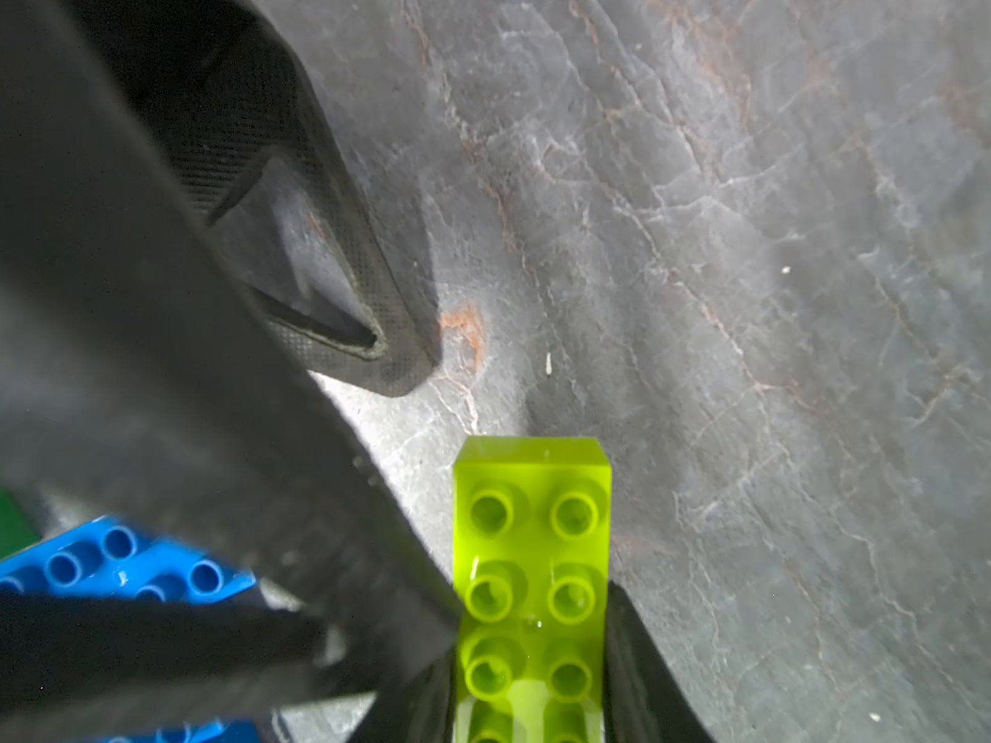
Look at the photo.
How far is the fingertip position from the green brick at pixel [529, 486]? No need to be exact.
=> 3 cm
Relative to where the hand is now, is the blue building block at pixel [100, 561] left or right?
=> Left
